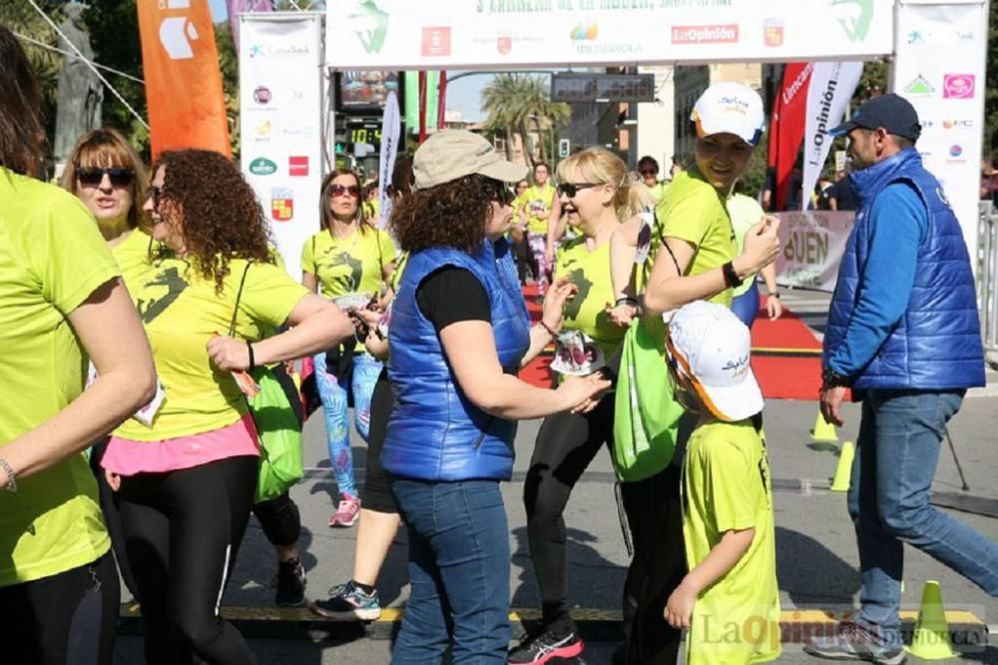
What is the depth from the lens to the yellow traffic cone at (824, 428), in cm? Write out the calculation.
Edges: (820, 410), (820, 443)
True size across the line of sight ~ 23.0 cm
Size in pixels = 443 - 410 = 33 px
Focal length ~ 1220 px
Distance from the camera = focal length * true size / size in pixels = 1220 * 23.0 / 33 = 850.3 cm
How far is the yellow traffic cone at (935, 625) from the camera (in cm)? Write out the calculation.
Edges: (928, 580), (946, 659)
True size across the line of sight ~ 30.0 cm
Size in pixels = sqrt((946 - 928)**2 + (659 - 580)**2) = 81 px
Distance from the camera = focal length * true size / size in pixels = 1220 * 30.0 / 81 = 451.9 cm
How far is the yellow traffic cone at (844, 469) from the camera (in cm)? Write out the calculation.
Edges: (849, 441), (839, 492)
True size across the line of sight ~ 30.2 cm
Size in pixels = sqrt((849 - 839)**2 + (492 - 441)**2) = 52 px
Distance from the camera = focal length * true size / size in pixels = 1220 * 30.2 / 52 = 708.5 cm
